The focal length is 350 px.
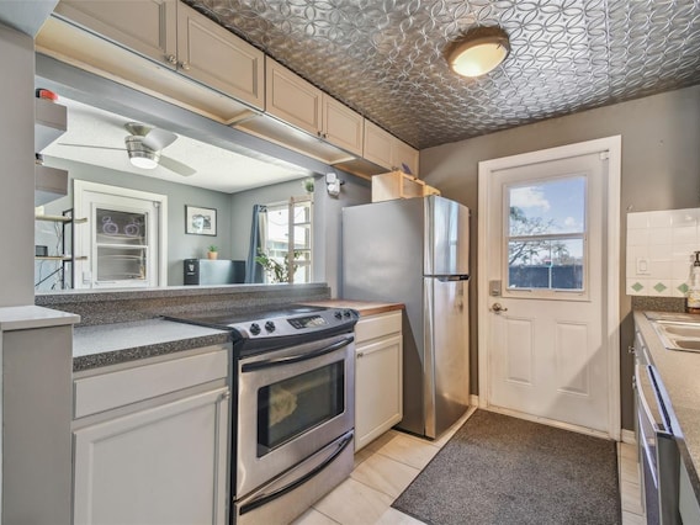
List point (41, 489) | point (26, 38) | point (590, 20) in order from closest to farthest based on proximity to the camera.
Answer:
point (41, 489)
point (26, 38)
point (590, 20)

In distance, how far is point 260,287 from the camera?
2281 mm

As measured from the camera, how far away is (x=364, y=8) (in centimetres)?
157

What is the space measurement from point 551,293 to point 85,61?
307 centimetres

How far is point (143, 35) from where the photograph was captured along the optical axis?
1.36 meters

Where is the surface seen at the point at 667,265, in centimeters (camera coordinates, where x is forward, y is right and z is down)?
(225, 204, 2)

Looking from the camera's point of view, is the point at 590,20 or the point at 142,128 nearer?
the point at 590,20

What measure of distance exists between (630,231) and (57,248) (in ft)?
16.4

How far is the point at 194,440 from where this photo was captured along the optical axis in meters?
1.27

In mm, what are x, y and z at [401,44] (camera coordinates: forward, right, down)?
(1823, 266, -1134)

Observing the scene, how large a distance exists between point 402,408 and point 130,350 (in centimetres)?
189

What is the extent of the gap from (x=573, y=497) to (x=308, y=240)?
2.50m

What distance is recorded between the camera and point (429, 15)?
161 cm

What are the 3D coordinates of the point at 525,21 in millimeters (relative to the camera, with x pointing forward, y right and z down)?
(1641, 823, -1130)

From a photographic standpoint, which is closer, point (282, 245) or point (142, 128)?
point (142, 128)

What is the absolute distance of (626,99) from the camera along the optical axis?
2.37 meters

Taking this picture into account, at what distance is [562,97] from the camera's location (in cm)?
237

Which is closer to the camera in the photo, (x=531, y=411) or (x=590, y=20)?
(x=590, y=20)

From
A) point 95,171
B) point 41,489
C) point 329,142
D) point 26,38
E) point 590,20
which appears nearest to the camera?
point 41,489

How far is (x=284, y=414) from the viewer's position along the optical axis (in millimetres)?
1585

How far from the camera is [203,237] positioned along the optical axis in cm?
500

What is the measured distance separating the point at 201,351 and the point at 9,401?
0.54 metres

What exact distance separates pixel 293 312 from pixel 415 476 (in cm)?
116
